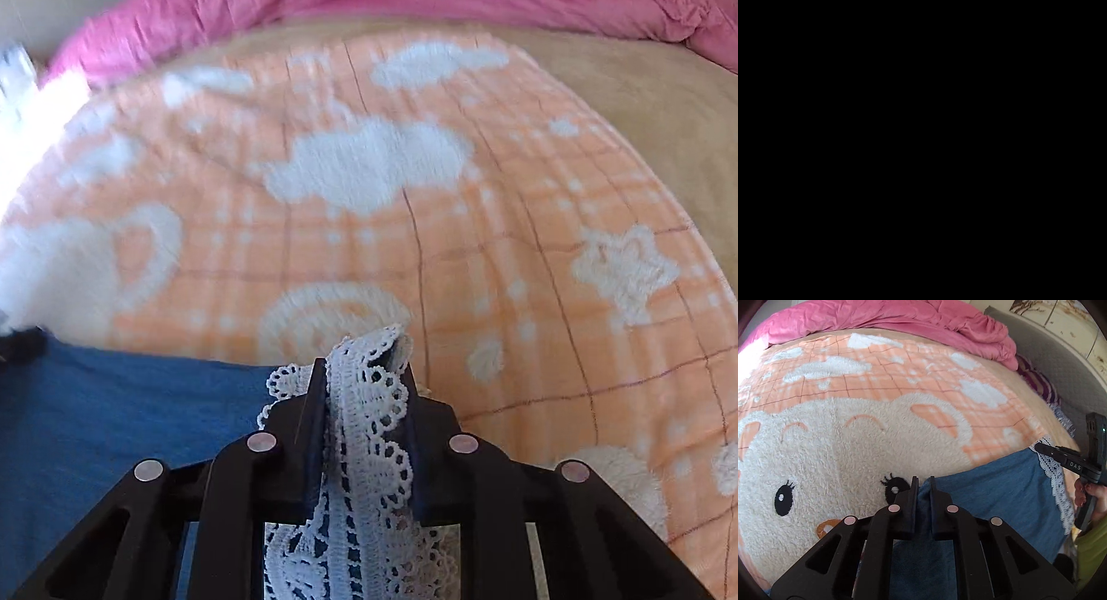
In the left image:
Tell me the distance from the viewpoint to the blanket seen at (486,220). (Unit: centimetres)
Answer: approximately 19 cm
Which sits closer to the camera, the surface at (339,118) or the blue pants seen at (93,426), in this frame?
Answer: the blue pants seen at (93,426)
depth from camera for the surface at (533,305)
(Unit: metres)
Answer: approximately 0.16 m
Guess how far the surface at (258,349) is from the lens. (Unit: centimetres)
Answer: approximately 17 cm
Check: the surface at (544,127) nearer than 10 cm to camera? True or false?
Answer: false
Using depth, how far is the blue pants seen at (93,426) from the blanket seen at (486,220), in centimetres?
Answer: approximately 23 cm
